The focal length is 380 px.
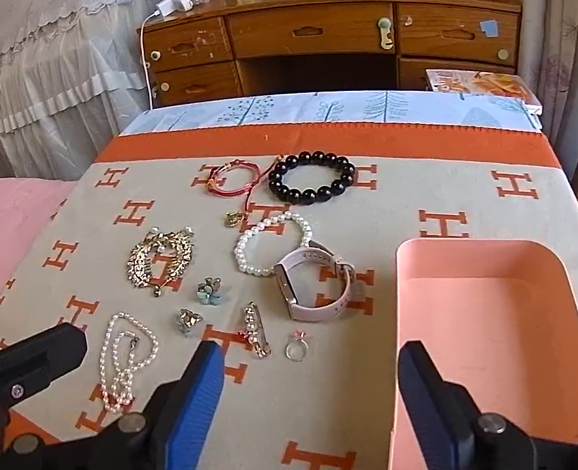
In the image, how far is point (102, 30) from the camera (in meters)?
1.118

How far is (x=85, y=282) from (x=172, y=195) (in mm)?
147

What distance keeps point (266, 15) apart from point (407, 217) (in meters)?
0.903

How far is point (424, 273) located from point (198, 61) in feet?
3.658

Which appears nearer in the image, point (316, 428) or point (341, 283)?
point (316, 428)

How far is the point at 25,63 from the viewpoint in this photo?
1222 millimetres

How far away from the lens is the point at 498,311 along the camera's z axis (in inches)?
10.15

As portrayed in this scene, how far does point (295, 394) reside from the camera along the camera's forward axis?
250 mm

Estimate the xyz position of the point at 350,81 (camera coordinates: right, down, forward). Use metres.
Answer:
(0.188, -0.483, 1.114)

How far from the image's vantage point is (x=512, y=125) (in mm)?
434

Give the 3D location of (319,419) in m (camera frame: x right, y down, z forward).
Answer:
(0.019, 0.123, 0.234)

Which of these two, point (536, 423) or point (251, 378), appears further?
point (251, 378)

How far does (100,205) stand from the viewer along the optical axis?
0.469 meters

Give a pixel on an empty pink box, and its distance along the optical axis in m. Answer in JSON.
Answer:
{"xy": [496, 317], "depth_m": 0.255}

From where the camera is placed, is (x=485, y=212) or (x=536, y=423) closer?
(x=536, y=423)

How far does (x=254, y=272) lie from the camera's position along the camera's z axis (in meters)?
0.332

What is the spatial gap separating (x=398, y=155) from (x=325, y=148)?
8.9 cm

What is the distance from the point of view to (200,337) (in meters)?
0.298
